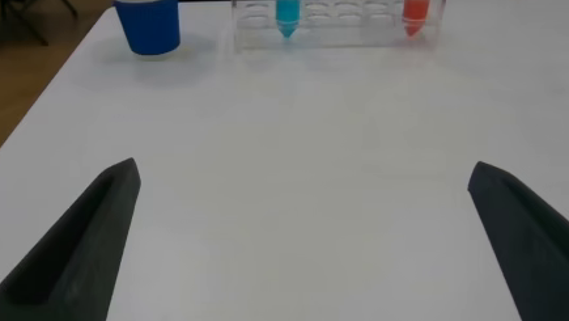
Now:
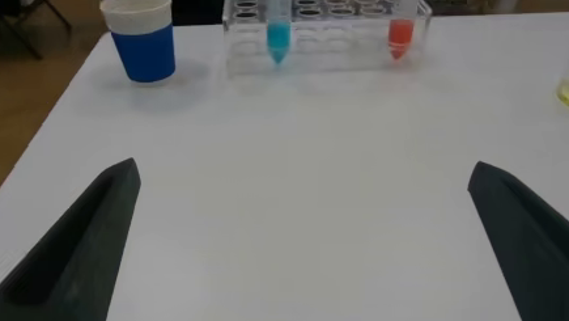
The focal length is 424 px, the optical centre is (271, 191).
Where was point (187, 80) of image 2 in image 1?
[193, 53]
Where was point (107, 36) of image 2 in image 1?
[111, 9]
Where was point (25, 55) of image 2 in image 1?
[31, 41]
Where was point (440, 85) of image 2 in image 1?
[456, 63]
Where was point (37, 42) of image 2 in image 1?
[43, 28]
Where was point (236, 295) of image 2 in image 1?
[239, 269]
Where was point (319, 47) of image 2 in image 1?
[330, 24]
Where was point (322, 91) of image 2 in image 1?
[333, 66]
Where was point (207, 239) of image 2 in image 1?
[209, 211]
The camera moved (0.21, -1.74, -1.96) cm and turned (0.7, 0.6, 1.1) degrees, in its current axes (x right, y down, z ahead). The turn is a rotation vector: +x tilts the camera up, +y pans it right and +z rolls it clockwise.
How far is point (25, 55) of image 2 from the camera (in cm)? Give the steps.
Same point in image 1: (31, 41)
Lens distortion: small
With the camera's turn undone = (31, 41) rotated by (-0.7, -0.6, -1.1) degrees = (23, 51)
Shift in y = 51 - 55 = -4 px, too small to triangulate
Depth ~ 222.3 cm
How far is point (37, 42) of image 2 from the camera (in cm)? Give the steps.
Same point in image 1: (43, 28)
Lens distortion: small
With the camera's turn undone = (43, 28) rotated by (-0.7, -0.6, -1.1) degrees = (35, 37)
Shift in y = 37 - 42 = -5 px, too small to triangulate
Depth ~ 234.9 cm
